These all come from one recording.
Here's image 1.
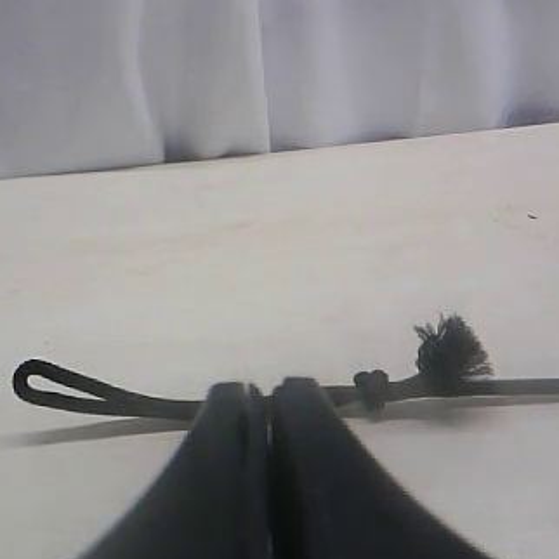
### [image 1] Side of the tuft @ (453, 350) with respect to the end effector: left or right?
Right

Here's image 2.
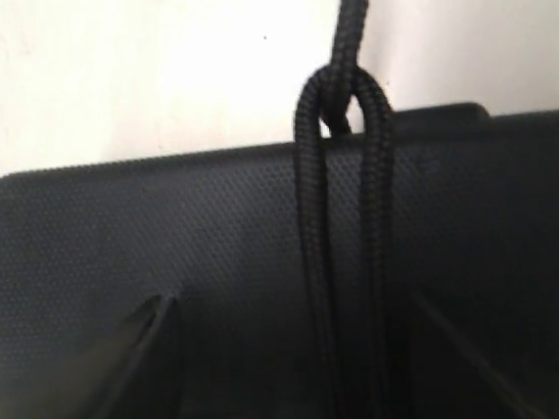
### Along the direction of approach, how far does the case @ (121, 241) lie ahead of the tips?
21 millimetres

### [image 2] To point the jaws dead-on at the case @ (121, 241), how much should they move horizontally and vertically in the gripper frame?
46 millimetres to the left, then 20 millimetres up

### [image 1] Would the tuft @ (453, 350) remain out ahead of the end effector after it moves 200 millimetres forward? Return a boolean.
True

